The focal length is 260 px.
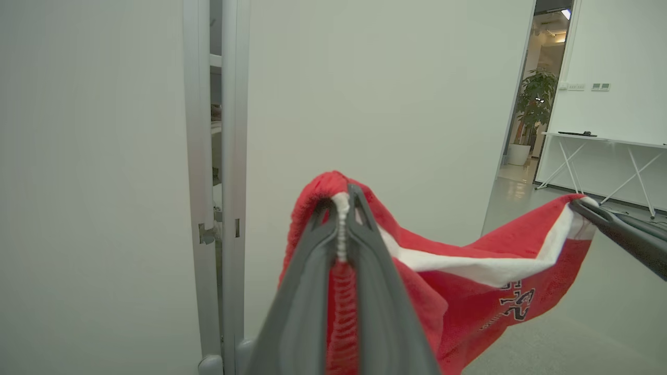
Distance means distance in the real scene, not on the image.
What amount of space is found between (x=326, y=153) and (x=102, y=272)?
391mm

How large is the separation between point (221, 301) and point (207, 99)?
0.356 meters

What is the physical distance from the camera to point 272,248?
484mm

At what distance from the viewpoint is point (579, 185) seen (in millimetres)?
2779

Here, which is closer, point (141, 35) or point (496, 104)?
point (141, 35)

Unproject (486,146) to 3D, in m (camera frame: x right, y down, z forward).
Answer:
(0.535, -0.117, 0.885)

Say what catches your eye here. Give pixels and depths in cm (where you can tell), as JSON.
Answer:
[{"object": "white table", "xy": [600, 138], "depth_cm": 253.7}, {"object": "pale wall", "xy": [391, 78], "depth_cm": 55.5}, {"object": "garment", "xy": [468, 281]}, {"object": "potted plant", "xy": [534, 103], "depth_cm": 342.1}]

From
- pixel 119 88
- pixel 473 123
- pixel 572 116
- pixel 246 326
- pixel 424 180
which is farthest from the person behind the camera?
pixel 572 116

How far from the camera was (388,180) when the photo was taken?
630 millimetres

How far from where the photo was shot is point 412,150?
65.8 centimetres

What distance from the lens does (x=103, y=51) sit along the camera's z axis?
11.19 inches

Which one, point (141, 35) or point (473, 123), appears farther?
point (473, 123)

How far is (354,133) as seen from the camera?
0.533m

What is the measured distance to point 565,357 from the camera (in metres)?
0.353

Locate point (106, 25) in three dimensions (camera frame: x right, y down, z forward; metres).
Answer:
(-0.264, -0.180, 0.280)

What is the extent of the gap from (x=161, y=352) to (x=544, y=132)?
3948 mm

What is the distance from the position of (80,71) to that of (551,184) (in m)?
4.028

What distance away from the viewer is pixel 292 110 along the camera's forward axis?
1.452ft
